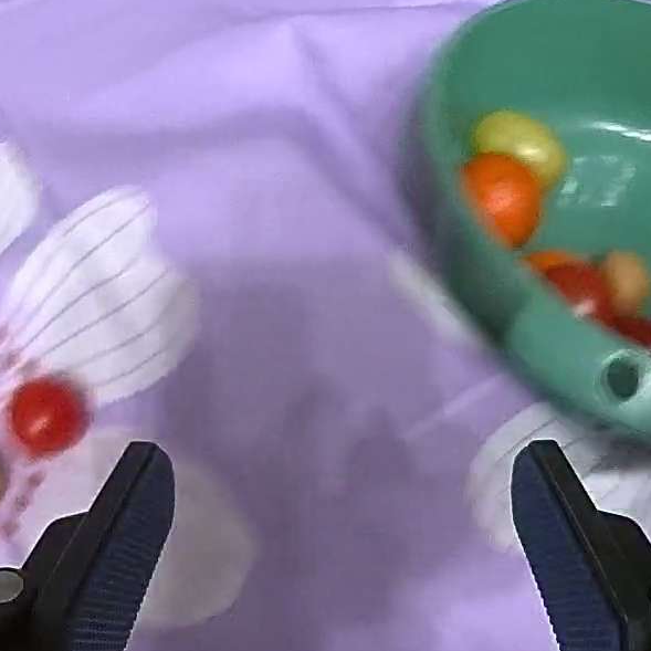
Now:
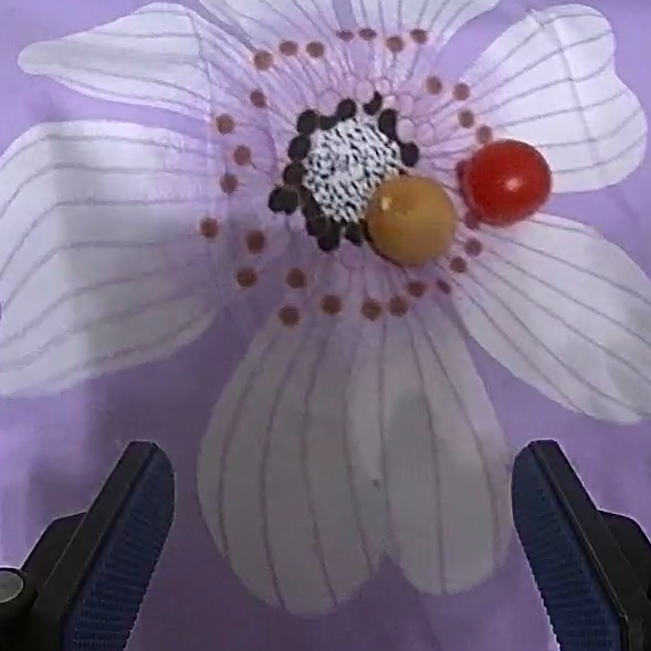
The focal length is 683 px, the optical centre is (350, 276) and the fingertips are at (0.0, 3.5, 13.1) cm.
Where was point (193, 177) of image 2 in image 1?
out of view
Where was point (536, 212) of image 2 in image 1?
[85, 433]
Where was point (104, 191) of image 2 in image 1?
out of view
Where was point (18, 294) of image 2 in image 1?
out of view
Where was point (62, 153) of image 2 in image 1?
out of view
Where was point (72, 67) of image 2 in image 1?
out of view
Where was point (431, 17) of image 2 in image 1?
out of view
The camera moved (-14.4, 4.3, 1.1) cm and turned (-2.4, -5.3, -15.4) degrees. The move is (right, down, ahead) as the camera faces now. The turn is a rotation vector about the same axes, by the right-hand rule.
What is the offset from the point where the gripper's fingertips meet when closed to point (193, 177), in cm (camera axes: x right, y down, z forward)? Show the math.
Match in image 1: out of view, so can't triangulate
Depth ~ 19.2 cm
Right of the camera = (x - centre x) * depth / focal length = (193 - 350) * 19.2 / 683 = -4.4 cm
Down from the camera = (y - centre y) * depth / focal length = (177 - 276) * 19.2 / 683 = -2.8 cm
From the fingertips = (right, down, depth) - fingertips = (-4.4, -2.8, 19.2) - (0.0, 3.5, 13.1) = (-4.4, -6.3, 6.1) cm
Between the fingers? no
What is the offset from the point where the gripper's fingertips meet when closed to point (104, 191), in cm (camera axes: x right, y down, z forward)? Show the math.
Match in image 1: out of view, so can't triangulate
Depth ~ 18.0 cm
Right of the camera ~ -6.8 cm
Down from the camera ~ -2.4 cm
From the fingertips = (right, down, depth) - fingertips = (-6.8, -2.4, 18.0) - (0.0, 3.5, 13.1) = (-6.8, -5.9, 4.9) cm
Between the fingers? no
